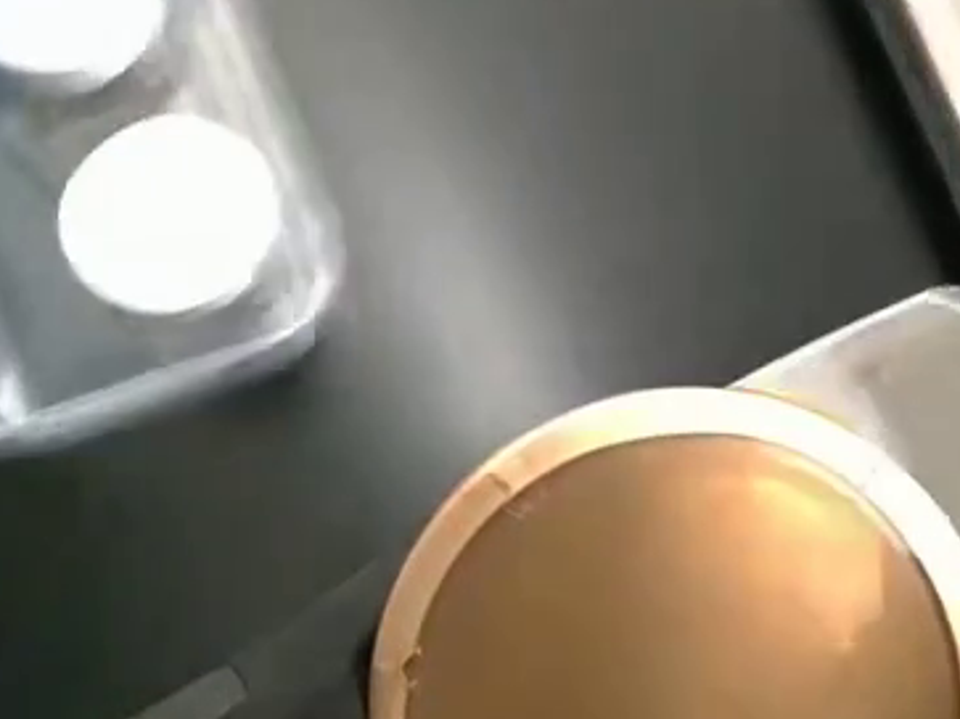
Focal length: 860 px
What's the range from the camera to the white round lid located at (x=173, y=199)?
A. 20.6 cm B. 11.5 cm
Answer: A
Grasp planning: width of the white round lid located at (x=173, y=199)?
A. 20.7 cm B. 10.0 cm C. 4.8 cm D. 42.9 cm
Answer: C
